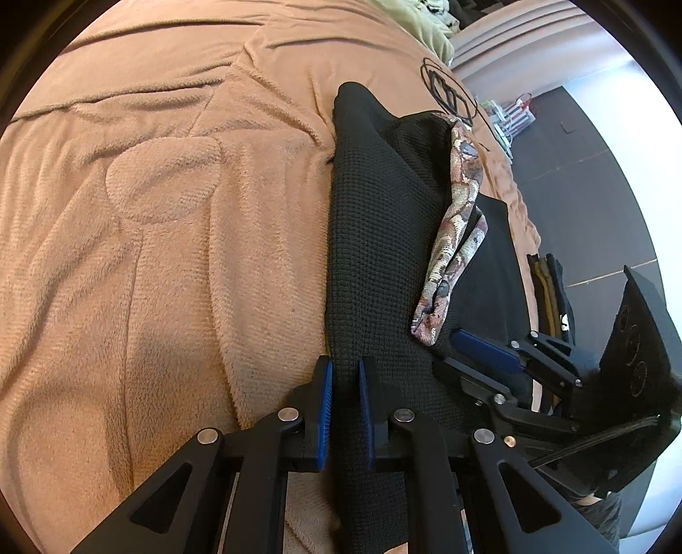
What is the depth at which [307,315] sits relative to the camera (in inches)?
4.56

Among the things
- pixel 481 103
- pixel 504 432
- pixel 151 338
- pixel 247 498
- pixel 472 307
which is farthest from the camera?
pixel 481 103

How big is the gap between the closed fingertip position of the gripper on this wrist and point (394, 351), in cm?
2.9

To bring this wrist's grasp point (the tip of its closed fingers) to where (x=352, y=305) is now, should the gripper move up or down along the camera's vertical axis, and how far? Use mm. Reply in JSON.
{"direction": "up", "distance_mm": 29}

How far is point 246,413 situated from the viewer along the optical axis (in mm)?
87

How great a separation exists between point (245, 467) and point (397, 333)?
0.328 feet

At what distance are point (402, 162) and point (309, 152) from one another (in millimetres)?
63

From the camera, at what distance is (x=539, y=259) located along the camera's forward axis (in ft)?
1.48

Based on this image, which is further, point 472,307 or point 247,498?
point 472,307

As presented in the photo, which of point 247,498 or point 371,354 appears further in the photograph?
point 371,354

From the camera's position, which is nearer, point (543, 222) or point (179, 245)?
point (179, 245)

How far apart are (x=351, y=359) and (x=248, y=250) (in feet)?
0.22

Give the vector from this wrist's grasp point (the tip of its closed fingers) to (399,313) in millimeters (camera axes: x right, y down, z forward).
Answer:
(32, -24, 6)

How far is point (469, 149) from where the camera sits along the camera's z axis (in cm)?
15.4

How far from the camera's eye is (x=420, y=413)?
0.08 meters

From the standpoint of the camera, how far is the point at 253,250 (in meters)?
0.11

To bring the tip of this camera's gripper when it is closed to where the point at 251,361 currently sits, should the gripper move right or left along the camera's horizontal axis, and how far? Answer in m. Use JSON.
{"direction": "left", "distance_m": 0.034}

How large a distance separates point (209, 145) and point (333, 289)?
9.4 cm

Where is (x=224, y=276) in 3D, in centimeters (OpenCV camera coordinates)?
(-4.5, -0.7, 9.4)

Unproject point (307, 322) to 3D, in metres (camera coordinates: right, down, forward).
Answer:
(-0.014, 0.013, 0.115)

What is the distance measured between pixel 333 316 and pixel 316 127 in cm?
12.6

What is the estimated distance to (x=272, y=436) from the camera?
6.7 centimetres

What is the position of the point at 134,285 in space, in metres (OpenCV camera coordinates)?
(-0.075, -0.003, 0.074)

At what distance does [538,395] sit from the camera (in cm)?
35.9

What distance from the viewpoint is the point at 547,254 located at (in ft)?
1.41

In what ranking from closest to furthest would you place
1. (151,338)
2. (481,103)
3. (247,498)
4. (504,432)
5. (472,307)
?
(247,498) → (151,338) → (504,432) → (472,307) → (481,103)

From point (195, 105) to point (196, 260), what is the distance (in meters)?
0.10
